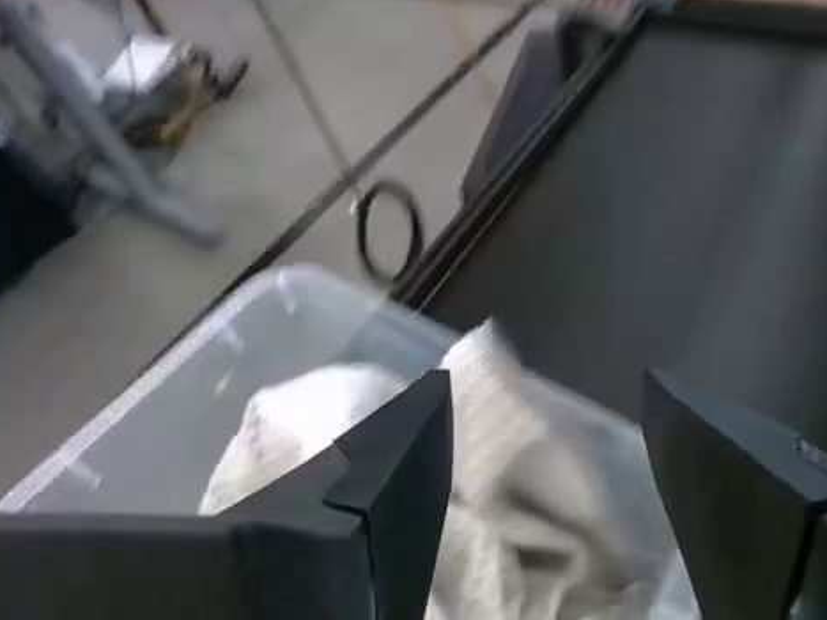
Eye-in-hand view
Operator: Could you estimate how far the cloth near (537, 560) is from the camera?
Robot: ~215 millimetres
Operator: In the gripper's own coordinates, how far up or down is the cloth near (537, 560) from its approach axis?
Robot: down by 108 millimetres
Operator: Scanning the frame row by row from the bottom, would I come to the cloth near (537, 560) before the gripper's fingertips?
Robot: yes
